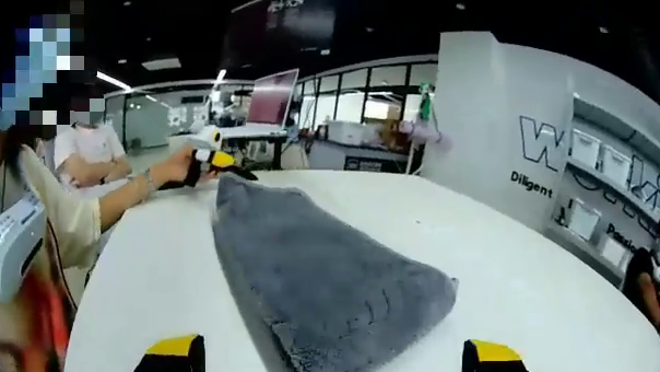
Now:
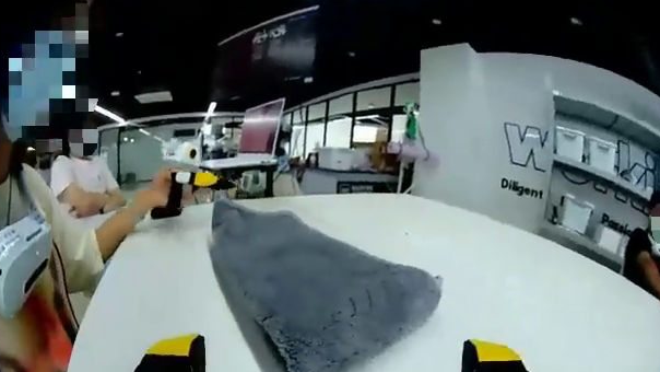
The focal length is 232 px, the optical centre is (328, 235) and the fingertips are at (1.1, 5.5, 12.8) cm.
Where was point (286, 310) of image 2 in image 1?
[297, 310]
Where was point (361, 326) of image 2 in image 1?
[378, 334]
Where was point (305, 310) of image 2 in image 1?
[315, 309]
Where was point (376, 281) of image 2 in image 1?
[392, 280]
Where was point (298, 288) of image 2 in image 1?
[308, 281]
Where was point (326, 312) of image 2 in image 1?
[340, 316]
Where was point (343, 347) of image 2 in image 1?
[357, 356]
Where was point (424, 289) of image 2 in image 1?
[441, 293]
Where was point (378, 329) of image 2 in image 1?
[394, 336]
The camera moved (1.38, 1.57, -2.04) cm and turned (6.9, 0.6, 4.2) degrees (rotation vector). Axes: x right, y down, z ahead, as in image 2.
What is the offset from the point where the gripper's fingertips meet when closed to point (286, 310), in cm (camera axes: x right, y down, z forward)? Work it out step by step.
Match in image 1: (297, 310)
Lens distortion: small
Corrected for the turn = (297, 310) rotated by (-6.9, -0.6, -4.2) degrees = (300, 345)
Parallax in y = 345 - 310 = 35 px
Pixels from centre = 345 - 235 = 110 px
Depth = (focal length × move down - pixels from centre × move ahead) / parallax = (232 × 1.57 - 110 × (-2.04)) / 35 = (364.24 - (-224.4)) / 35 = 588.64 / 35 = 16.8 cm
Right of the camera ≈ -3.2 cm
Down from the camera ≈ 5.7 cm
Offset = (right, down, depth) - fingertips = (-3.2, 5.7, 16.8) - (1.1, 5.5, 12.8) = (-4.3, 0.2, 4.0) cm
Between the fingers? no
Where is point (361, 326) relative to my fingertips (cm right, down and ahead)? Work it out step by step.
Match in image 1: (378, 334)
Lens distortion: small
Corrected for the turn = (378, 334) rotated by (-6.9, -0.6, -4.2) degrees = (387, 364)
Parallax in y = 364 - 326 = 38 px
Pixels from centre = 364 - 235 = 129 px
Depth = (focal length × move down - pixels from centre × move ahead) / parallax = (232 × 1.57 - 129 × (-2.04)) / 38 = (364.24 - (-263.16)) / 38 = 627.4 / 38 = 16.5 cm
Right of the camera ≈ 2.5 cm
Down from the camera ≈ 6.9 cm
Offset = (right, down, depth) - fingertips = (2.5, 6.9, 16.5) - (1.1, 5.5, 12.8) = (1.4, 1.4, 3.7) cm
Between the fingers? no
